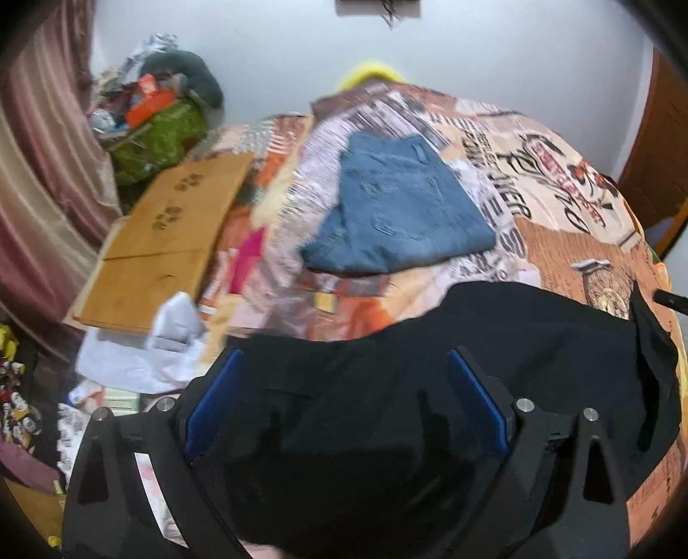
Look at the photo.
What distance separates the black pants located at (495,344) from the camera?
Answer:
18.0 centimetres
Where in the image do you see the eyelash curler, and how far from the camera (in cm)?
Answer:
not in this picture
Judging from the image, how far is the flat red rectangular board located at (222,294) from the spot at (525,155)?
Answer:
can't see any flat red rectangular board
